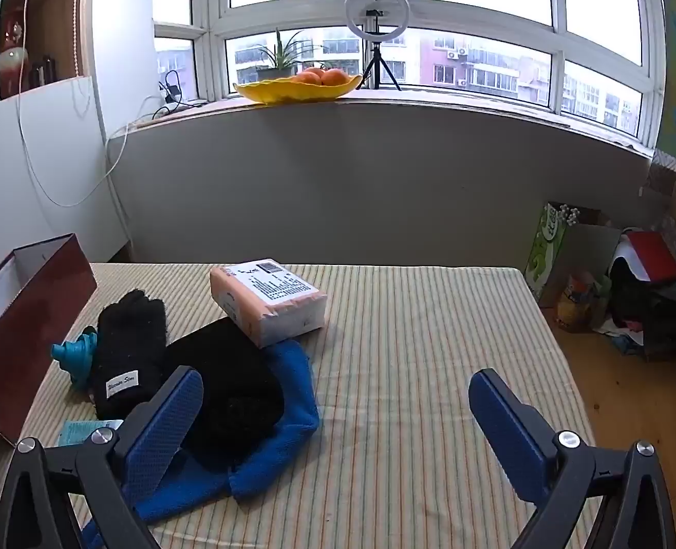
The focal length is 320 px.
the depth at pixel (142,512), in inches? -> 6.1 inches.
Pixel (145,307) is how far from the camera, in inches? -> 13.1 inches.
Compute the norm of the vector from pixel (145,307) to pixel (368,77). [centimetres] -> 114.0 centimetres.
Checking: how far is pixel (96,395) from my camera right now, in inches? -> 8.9 inches.
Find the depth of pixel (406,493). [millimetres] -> 187 millimetres.
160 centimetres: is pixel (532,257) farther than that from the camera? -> No.
